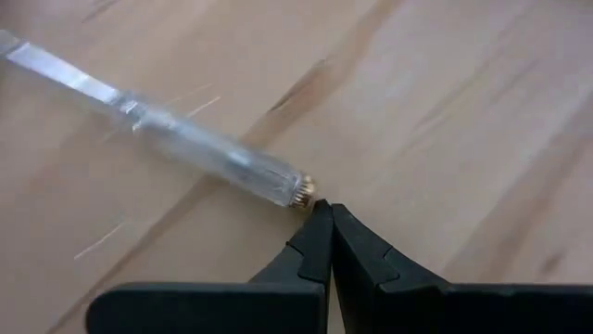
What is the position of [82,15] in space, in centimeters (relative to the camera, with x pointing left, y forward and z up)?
(7.2, 9.8, 5.1)

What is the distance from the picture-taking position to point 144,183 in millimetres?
97

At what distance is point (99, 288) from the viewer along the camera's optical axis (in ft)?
0.31

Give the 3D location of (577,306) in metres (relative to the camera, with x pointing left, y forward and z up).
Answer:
(-0.033, 0.035, -0.016)

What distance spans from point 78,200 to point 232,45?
0.234 feet

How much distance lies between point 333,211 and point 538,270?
0.07 m

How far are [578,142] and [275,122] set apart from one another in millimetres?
105

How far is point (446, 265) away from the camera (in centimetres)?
10.0

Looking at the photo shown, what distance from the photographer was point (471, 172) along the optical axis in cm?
10.1

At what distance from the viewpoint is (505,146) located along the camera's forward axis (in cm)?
10.2

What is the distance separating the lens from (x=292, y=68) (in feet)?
0.33

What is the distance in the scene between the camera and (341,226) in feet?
0.29

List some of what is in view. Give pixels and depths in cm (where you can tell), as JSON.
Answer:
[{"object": "brass cap", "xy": [303, 189], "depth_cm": 9.6}, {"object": "clear-handled screwdriver", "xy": [185, 139]}]

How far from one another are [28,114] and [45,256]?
4.6 cm

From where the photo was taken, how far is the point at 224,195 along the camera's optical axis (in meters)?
0.10
